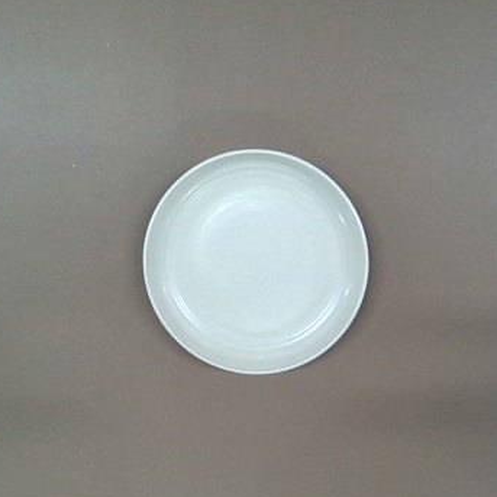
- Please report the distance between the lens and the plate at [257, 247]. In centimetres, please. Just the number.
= 50.7
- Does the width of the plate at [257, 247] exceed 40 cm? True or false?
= false
